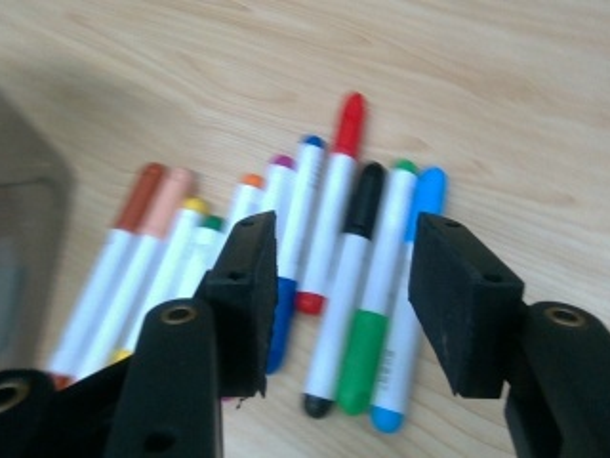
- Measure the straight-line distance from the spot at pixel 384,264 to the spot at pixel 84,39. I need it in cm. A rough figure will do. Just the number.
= 29
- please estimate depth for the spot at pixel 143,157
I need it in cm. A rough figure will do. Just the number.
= 27
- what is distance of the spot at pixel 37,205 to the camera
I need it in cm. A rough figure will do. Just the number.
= 27
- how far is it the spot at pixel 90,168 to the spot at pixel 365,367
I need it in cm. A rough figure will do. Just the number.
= 22
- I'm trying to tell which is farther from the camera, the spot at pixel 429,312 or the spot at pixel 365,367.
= spot at pixel 365,367
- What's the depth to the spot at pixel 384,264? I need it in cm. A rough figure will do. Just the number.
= 21
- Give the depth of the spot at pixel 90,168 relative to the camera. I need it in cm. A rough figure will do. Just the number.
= 27
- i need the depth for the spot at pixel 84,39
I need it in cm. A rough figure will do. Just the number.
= 32
